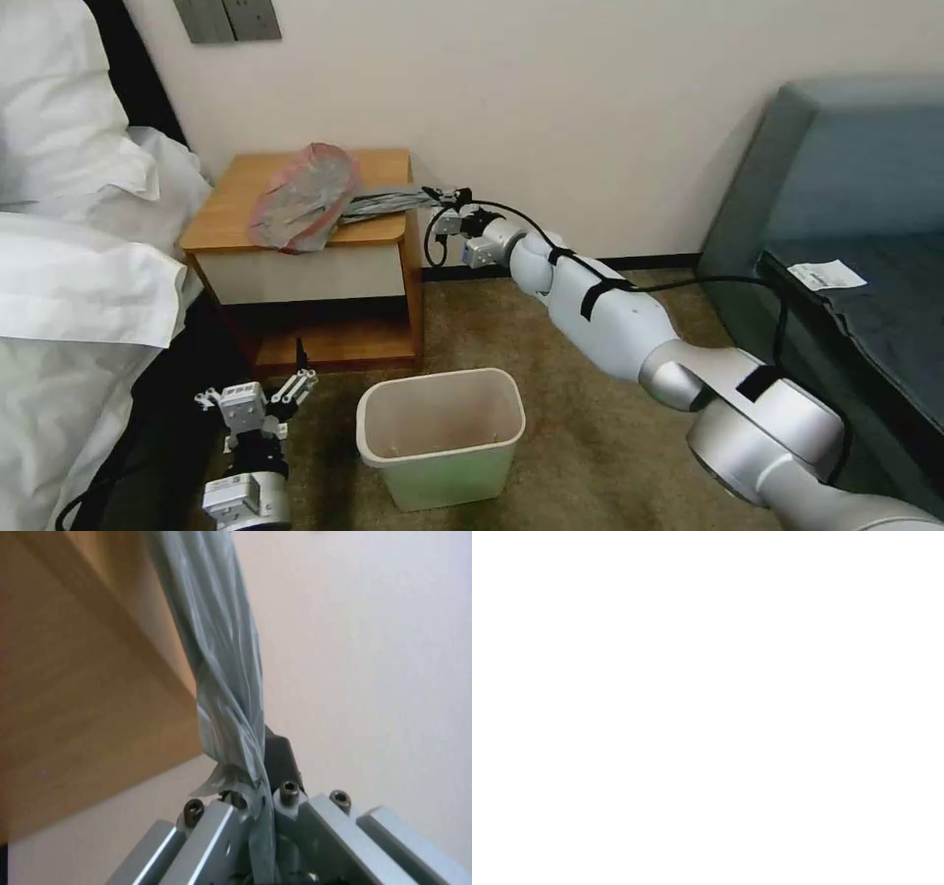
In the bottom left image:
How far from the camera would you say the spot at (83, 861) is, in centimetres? about 36 cm
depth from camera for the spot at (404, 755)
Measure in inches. about 13 in
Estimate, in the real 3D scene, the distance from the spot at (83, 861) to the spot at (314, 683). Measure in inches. about 16 in
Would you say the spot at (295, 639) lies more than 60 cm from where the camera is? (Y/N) N
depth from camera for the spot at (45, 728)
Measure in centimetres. about 17 cm
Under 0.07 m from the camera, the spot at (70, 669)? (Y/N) N
